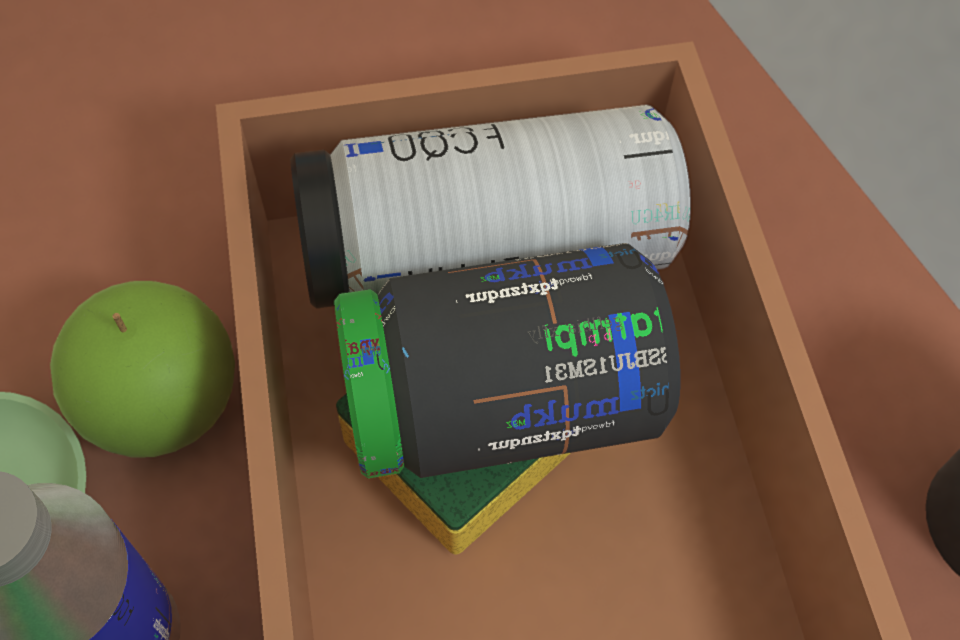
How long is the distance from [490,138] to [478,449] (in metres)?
0.117

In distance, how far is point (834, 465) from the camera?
0.387m

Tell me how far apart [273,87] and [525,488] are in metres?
0.245

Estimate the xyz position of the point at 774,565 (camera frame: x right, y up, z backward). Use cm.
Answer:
(11.5, -9.6, -44.3)

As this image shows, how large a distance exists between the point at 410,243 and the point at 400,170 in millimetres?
27

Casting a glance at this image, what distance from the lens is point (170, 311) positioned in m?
0.430

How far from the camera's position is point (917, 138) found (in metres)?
1.358

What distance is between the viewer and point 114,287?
1.446ft

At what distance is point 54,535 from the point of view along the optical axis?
332 mm

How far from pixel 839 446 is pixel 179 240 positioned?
300 mm

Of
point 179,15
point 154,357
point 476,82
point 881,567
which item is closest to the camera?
point 881,567

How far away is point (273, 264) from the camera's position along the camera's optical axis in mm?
508

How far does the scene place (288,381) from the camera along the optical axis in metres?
0.480

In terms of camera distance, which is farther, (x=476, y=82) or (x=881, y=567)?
(x=476, y=82)

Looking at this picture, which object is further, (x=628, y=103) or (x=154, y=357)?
(x=628, y=103)

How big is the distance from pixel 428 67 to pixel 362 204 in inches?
7.36

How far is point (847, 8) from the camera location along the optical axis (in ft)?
4.791

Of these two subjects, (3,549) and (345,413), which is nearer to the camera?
(3,549)

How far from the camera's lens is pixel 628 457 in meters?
0.465

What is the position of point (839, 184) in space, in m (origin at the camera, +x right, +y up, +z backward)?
(0.170, 0.064, -0.537)

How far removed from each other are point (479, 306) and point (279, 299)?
15.1 centimetres

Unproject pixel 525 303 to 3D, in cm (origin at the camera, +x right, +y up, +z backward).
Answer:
(1.5, 0.5, -37.7)

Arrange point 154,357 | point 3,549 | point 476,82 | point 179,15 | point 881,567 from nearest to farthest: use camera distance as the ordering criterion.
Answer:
point 3,549, point 881,567, point 154,357, point 476,82, point 179,15
